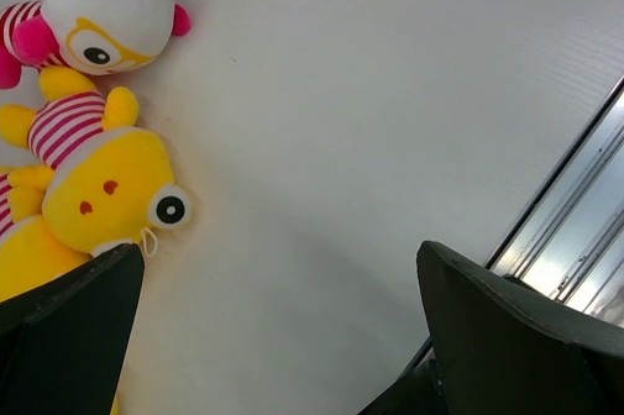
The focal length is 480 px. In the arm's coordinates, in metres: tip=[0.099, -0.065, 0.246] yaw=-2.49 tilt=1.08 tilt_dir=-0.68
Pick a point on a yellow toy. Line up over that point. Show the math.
Yellow toy: pixel (104, 174)
Where the gripper would land: (411, 264)
Gap right in the image ~ -0.222 m
Gap up in the image ~ 0.072 m
Image right, in the arm's axes = (cos(yaw), sin(yaw)) = (cos(-2.49), sin(-2.49)) = (-0.795, -0.606)
Image up, in the arm's axes = (-sin(yaw), cos(yaw)) = (0.606, -0.795)
Move = gap right * image right + gap up * image up = -0.222 * (-0.795, -0.606) + 0.072 * (0.606, -0.795) = (0.220, 0.077) m
New position = tip + move = (0.099, -0.065) + (0.220, 0.077) = (0.319, 0.012) m
Length of the move = sqrt(0.220**2 + 0.077**2) = 0.233 m
Lined up already (within 0.02 m)? 0.233 >= 0.02, so no
